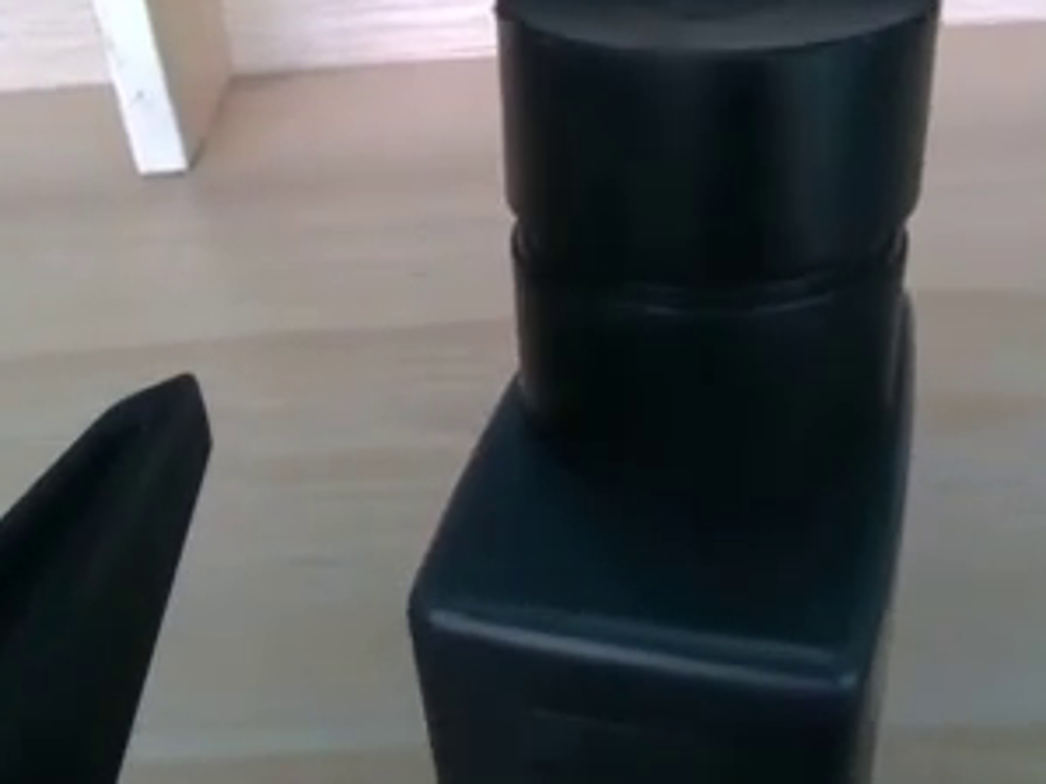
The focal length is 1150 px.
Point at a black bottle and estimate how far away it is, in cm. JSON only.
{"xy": [655, 579], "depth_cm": 8.4}
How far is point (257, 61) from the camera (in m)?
0.475
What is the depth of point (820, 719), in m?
0.079
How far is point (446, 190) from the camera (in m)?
0.364
